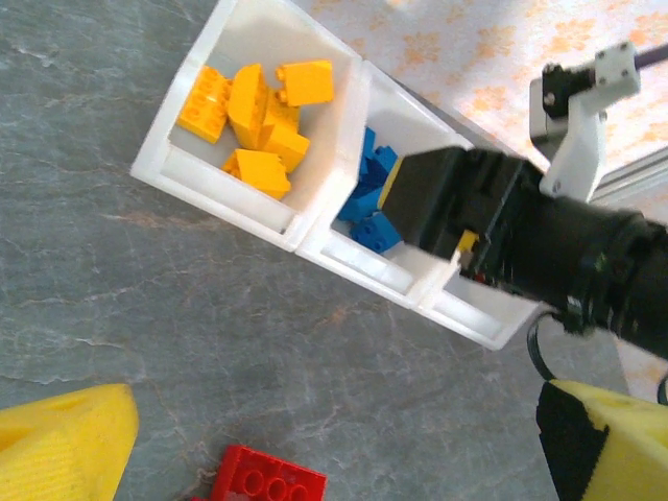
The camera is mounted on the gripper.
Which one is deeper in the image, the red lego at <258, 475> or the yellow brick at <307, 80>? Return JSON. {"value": "yellow brick"}
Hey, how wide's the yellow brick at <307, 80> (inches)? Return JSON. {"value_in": 1.5}
